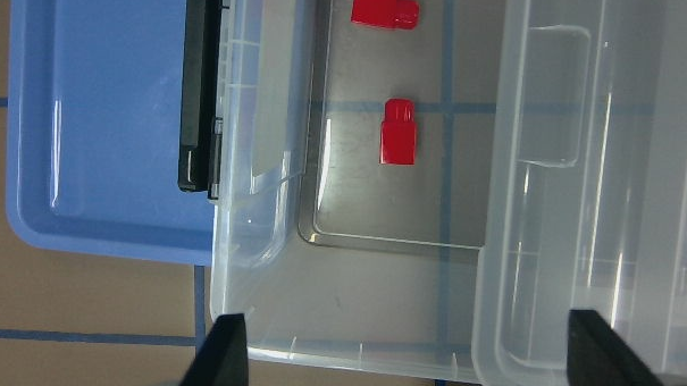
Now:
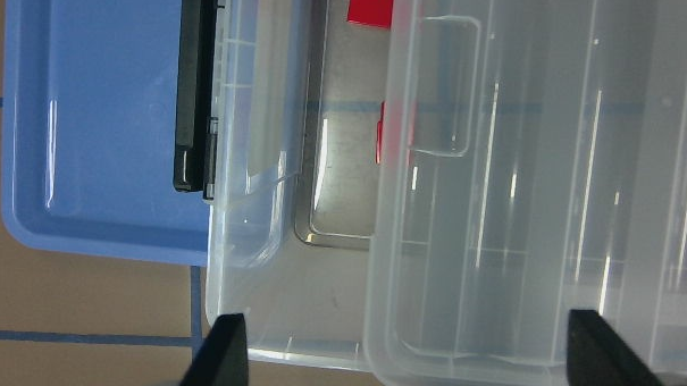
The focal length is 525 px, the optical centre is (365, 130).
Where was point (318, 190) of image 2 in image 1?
[322, 190]
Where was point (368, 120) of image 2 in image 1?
[372, 121]
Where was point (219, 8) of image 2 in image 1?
[224, 9]
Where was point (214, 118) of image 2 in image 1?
[218, 118]
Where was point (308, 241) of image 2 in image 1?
[311, 241]
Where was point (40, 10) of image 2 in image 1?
[45, 11]
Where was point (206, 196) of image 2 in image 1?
[210, 196]
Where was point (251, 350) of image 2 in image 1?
[254, 350]
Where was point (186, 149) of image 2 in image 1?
[191, 149]
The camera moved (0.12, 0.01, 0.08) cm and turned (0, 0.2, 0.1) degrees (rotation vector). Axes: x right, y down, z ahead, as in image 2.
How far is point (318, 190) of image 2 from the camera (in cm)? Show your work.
Same point in image 1: (322, 190)
Lens distortion: small
With the camera's turn undone = (322, 190) rotated by (0, -0.2, -0.1) degrees = (320, 190)
Parallax in x = 320 - 318 = 2 px, too small to triangulate
Depth by eye ~ 49.0 cm
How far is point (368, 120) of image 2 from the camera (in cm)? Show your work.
Same point in image 1: (372, 121)
Lens distortion: small
With the camera's turn undone = (372, 121) rotated by (0, -0.2, -0.1) degrees = (370, 121)
Parallax in x = 370 - 368 = 2 px, too small to triangulate
Depth by eye ~ 48.3 cm
